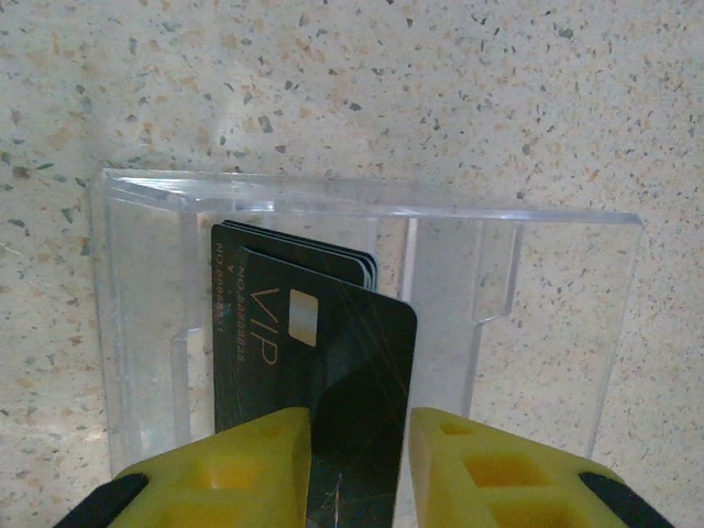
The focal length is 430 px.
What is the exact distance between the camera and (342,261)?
8.5 centimetres

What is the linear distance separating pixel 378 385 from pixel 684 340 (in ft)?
0.860

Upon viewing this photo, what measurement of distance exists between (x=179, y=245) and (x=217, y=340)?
0.028 m

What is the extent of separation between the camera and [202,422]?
133 millimetres

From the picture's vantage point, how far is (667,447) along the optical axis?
0.281 m

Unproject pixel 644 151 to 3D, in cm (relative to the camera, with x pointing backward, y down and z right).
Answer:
(-19.7, -5.4, 13.4)

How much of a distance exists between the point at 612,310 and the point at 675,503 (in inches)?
8.05

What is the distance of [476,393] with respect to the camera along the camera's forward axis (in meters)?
0.184

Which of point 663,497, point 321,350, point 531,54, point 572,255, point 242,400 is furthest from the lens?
point 663,497

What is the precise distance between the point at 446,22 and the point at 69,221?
124 millimetres

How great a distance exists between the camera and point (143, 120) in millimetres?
106

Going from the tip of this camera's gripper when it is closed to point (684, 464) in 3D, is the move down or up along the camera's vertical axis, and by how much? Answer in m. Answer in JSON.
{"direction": "down", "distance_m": 0.104}

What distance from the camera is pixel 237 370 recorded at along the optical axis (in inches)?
4.40

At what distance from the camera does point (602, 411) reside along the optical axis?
233mm

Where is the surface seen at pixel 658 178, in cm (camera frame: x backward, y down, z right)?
(-20.6, -4.3, 14.8)

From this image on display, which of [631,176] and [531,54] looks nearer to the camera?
[531,54]

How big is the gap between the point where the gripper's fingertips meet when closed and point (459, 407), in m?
0.101

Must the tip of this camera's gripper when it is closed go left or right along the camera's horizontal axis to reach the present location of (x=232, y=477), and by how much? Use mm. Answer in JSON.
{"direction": "left", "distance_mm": 22}

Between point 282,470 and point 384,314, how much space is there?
0.102 ft

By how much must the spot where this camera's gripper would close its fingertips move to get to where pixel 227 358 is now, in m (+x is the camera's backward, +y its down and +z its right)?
(-0.022, -0.011, -0.035)

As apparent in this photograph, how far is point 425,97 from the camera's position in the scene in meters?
0.140

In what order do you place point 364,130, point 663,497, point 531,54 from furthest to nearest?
1. point 663,497
2. point 531,54
3. point 364,130

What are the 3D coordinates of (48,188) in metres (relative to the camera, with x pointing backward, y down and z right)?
(-0.101, -0.019, -0.072)

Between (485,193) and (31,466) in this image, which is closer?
(31,466)

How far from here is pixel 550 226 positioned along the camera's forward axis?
0.180 meters

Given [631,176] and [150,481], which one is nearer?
[150,481]
